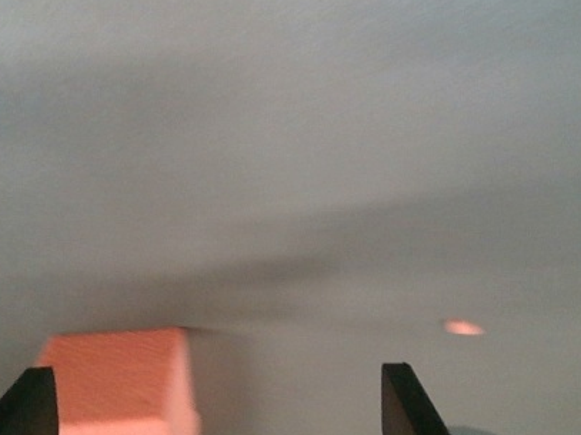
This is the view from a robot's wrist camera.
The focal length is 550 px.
### Which of the orange block @ 117,421 and the surface at 267,313 is the camera farther from?
surface at 267,313

### Farther one, the surface at 163,47 or the tiny orange crumb @ 461,327?
tiny orange crumb @ 461,327

### closer to camera: the surface at 546,34 or the surface at 364,357?
surface at 546,34

### does the surface at 189,76 sit closer to the lens than the surface at 330,434 does
Answer yes or no.
yes

### What is the distance between the camera and the surface at 106,40 (centimetres)? Roughly is fine.
21

